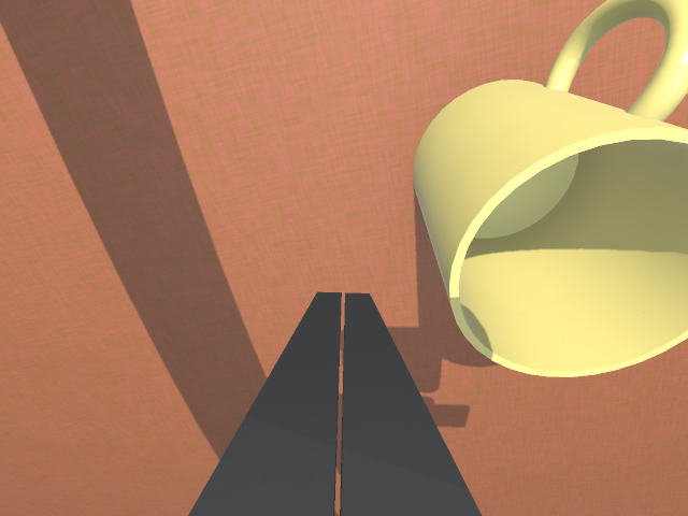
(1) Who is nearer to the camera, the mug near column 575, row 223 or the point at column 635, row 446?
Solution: Closer: the mug near column 575, row 223
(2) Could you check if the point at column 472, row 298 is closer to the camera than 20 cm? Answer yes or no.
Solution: yes
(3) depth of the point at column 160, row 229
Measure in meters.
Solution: Roughly 0.246 m from the viewpoint.
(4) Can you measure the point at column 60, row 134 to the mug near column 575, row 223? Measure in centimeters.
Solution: Around 28.7 cm, point to point.
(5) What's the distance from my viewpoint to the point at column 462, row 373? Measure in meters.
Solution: Approximately 0.298 m.
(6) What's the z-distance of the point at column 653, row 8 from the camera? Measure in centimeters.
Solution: I'd estimate 11.6 cm.
